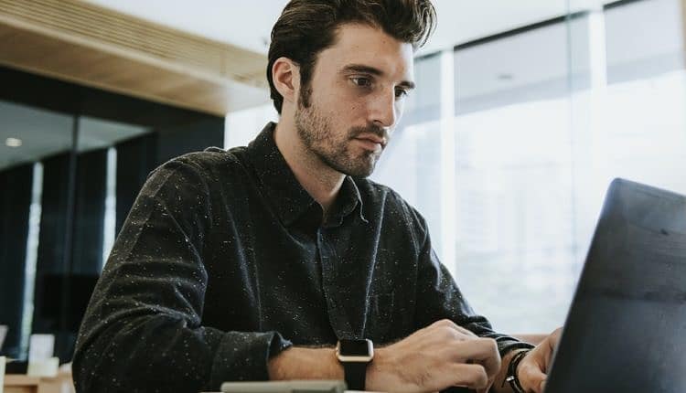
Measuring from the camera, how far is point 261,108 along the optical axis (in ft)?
22.0

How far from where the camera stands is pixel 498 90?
580cm

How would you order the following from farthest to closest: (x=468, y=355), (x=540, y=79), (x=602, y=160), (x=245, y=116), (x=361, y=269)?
(x=245, y=116)
(x=540, y=79)
(x=602, y=160)
(x=361, y=269)
(x=468, y=355)

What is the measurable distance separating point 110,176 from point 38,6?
4.29 feet

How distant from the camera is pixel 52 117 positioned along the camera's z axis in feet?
17.3

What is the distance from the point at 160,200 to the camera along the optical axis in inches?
46.6

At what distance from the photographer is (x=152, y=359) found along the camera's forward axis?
975 mm

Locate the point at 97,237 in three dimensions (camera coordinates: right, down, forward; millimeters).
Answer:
(-1753, 291, 5418)

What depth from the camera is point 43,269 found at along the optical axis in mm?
5102

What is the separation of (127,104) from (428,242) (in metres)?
4.52

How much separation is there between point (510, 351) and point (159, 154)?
4880 millimetres

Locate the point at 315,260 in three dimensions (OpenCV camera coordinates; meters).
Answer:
(-0.05, 0.12, 1.42)

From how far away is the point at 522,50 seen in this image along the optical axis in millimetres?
5582

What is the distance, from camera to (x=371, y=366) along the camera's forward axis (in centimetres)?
95

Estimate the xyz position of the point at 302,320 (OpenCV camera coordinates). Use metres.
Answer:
(-0.07, 0.22, 1.35)

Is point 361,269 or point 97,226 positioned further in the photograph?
point 97,226

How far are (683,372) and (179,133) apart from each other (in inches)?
213

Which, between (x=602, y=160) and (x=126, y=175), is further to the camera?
(x=126, y=175)

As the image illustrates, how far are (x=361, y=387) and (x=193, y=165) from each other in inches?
22.2

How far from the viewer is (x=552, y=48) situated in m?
5.43

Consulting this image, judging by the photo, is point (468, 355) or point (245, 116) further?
point (245, 116)

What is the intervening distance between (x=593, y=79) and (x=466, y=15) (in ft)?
3.22

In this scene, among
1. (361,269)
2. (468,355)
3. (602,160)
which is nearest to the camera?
(468,355)
